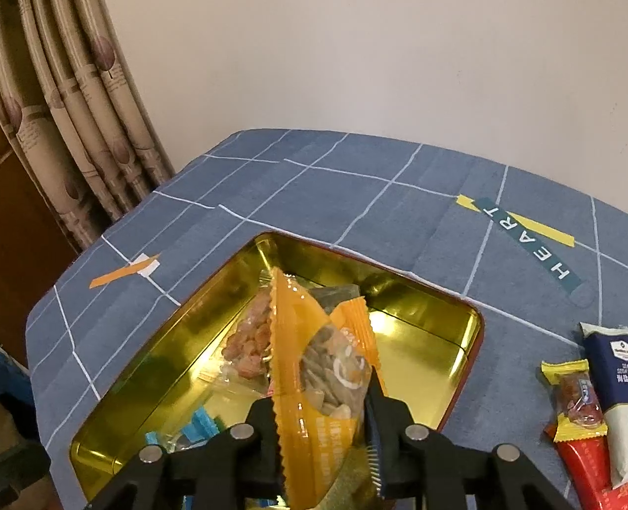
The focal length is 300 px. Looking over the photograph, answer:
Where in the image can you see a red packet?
[600,476]

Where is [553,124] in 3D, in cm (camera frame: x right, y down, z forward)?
(28.1, -17.1, 25.6)

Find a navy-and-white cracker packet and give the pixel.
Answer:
(622, 397)

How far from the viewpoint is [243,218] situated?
1.160ft

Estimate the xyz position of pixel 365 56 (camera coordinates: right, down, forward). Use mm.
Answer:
(69, -288, 364)

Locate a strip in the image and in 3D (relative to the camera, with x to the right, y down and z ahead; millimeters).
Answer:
[526, 243], at (199, -17, 236)

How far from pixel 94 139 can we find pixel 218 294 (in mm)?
916

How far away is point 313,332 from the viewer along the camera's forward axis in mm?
90

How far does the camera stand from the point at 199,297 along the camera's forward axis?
206 mm

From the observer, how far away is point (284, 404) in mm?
71

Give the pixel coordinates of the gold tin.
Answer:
[146,347]

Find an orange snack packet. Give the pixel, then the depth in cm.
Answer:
[314, 372], 8.3 cm

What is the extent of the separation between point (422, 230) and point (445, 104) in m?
0.205

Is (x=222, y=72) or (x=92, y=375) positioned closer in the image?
(x=92, y=375)

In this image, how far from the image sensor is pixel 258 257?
0.789ft

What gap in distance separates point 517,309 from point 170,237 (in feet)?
1.280

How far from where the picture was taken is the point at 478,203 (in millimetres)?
289

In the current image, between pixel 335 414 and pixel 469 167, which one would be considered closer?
pixel 335 414

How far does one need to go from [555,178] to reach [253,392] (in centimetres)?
41.9

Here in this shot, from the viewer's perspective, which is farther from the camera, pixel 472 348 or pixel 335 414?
pixel 472 348

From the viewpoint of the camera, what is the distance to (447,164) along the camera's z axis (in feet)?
1.160

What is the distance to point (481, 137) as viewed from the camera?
339 millimetres

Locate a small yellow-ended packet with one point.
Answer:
(575, 402)
